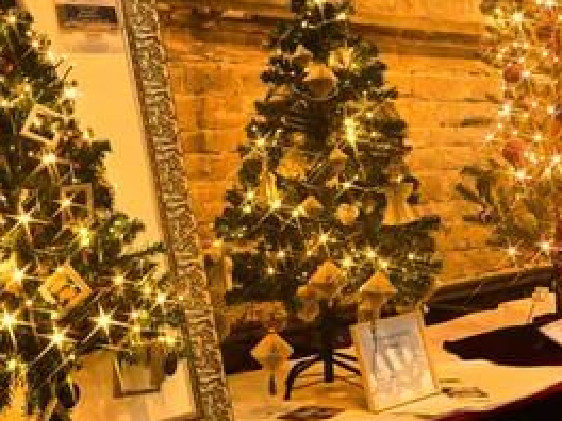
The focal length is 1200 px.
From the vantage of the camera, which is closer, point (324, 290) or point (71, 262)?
point (71, 262)

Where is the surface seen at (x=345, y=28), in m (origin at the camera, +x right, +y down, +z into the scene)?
(0.19, -0.54, 3.53)

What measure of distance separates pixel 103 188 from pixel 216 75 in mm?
1833

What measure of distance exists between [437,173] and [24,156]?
3096 millimetres

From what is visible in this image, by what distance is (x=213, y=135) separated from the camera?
459 centimetres

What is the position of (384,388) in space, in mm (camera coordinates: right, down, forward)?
(287, 493, 3359)

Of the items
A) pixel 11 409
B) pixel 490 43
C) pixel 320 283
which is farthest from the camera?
pixel 490 43

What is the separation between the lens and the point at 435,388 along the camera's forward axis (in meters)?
3.51

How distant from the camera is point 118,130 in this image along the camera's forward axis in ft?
9.62

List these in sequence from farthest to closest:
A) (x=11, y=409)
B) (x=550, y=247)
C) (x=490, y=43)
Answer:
(x=490, y=43) > (x=550, y=247) > (x=11, y=409)

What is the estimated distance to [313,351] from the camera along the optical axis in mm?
4047

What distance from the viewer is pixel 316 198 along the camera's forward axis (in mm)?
3476

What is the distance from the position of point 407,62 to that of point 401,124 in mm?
1813

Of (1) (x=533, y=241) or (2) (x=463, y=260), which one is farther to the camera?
(2) (x=463, y=260)

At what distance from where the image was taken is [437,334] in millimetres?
4522

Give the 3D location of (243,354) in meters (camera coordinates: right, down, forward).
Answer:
(-0.13, 0.50, 4.32)

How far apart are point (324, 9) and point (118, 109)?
0.84m

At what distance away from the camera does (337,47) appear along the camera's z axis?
3.52 m

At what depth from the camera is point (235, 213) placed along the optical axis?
11.5 ft

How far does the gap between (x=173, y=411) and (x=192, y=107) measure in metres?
1.85

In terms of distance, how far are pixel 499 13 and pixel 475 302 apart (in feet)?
4.82

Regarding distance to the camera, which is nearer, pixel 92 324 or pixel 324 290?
pixel 92 324

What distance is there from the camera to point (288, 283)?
3444 millimetres
